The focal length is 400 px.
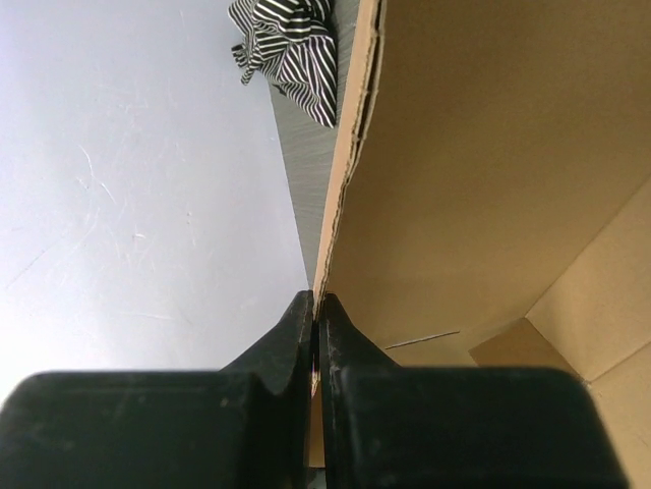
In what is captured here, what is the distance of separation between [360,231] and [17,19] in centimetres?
66.5

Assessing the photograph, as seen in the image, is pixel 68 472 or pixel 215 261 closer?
pixel 68 472

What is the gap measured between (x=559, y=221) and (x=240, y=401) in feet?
0.723

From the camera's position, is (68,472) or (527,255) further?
(527,255)

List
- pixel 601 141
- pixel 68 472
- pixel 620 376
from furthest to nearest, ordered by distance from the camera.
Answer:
pixel 620 376, pixel 601 141, pixel 68 472

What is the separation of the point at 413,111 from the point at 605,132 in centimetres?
9.9

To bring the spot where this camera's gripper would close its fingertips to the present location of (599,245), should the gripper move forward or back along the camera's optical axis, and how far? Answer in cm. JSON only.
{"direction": "forward", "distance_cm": 8.8}

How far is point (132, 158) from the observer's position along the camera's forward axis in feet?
2.104

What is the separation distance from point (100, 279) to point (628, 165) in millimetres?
686

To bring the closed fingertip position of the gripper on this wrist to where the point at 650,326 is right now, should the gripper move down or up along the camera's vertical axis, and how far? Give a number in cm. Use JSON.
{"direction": "down", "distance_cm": 2.6}

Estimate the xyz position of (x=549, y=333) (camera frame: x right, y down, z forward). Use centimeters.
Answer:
(16.6, 6.1, 28.6)

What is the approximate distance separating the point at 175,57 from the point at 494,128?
2.105 ft

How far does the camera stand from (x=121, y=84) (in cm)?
61.9

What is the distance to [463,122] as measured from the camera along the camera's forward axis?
0.141 meters

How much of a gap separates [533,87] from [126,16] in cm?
66.9

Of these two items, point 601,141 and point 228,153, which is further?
point 228,153

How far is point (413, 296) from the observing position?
204mm

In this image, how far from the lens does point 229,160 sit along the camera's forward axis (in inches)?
27.76

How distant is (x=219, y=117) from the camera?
0.690 meters

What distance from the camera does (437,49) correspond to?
119 millimetres

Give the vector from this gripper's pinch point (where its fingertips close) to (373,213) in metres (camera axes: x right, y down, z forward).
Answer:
(0.023, -0.031, 0.004)

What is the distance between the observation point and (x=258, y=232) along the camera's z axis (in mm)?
742

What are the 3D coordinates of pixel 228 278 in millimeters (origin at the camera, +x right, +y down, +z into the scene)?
(-168, 54, 733)

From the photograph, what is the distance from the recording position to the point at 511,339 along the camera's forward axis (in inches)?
11.40

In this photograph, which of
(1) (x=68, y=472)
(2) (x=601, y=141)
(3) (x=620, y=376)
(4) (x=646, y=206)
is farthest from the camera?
(3) (x=620, y=376)

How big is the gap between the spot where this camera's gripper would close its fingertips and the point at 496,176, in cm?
9.1

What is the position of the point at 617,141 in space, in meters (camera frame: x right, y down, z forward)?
(0.132, -0.048, 0.175)
